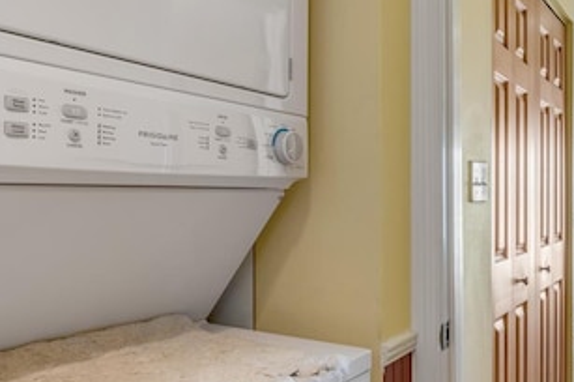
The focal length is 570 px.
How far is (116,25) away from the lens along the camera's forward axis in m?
0.84

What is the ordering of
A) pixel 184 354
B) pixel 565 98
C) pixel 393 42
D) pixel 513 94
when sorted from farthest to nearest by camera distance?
pixel 565 98, pixel 513 94, pixel 393 42, pixel 184 354

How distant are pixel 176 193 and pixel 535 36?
1.88 m

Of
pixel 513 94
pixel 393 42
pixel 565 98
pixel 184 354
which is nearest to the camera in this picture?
pixel 184 354

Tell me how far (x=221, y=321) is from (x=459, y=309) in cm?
54

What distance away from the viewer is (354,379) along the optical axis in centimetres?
100

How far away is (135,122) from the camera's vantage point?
0.85 meters

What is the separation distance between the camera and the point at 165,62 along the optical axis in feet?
2.93

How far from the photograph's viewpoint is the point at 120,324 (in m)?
1.08

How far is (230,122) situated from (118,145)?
209 mm

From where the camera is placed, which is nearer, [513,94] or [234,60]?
[234,60]

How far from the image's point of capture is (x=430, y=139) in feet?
4.02

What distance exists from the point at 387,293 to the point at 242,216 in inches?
12.9

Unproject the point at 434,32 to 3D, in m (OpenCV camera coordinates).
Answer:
(0.33, -0.35, 1.23)

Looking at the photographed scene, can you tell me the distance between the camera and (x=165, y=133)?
0.89 metres

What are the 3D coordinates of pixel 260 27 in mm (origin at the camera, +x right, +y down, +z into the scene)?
(-40, -290, 1038)

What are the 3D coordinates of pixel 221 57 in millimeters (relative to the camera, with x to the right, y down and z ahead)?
(-101, -219, 970)

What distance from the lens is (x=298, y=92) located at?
1.12 metres

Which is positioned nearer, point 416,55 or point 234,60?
point 234,60

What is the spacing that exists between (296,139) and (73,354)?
0.52 metres

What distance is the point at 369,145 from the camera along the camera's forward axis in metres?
1.12

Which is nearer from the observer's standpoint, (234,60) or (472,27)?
(234,60)

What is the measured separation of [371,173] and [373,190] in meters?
0.03
